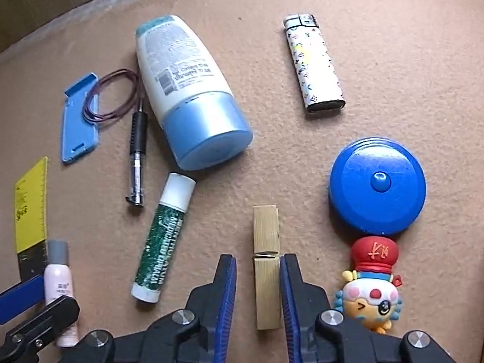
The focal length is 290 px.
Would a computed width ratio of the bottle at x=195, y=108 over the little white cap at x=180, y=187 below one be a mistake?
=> yes
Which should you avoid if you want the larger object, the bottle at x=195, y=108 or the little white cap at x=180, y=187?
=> the little white cap
